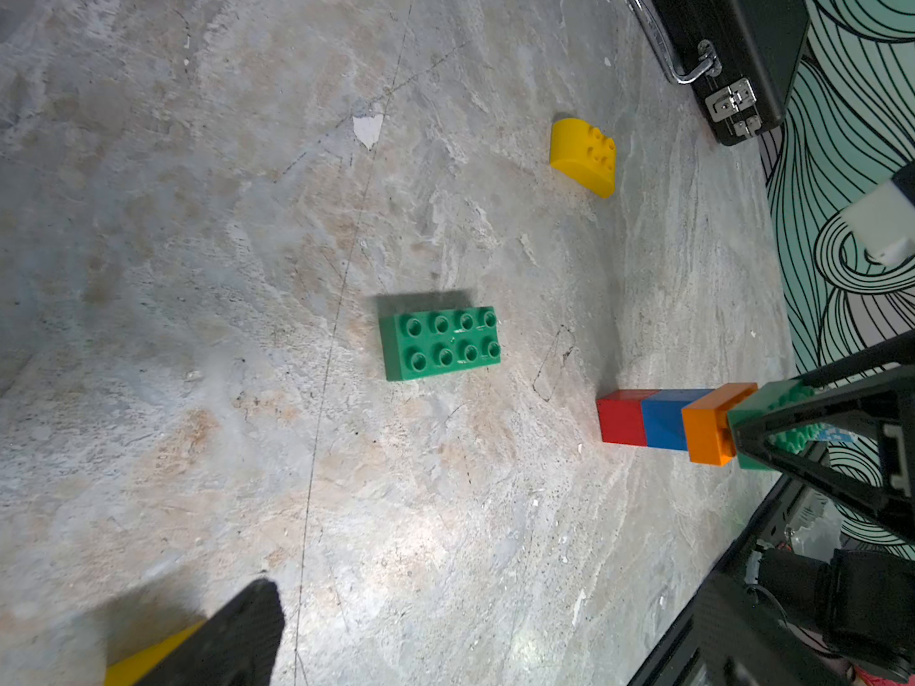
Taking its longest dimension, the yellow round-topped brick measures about 2in.
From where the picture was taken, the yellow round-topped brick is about 12in away.
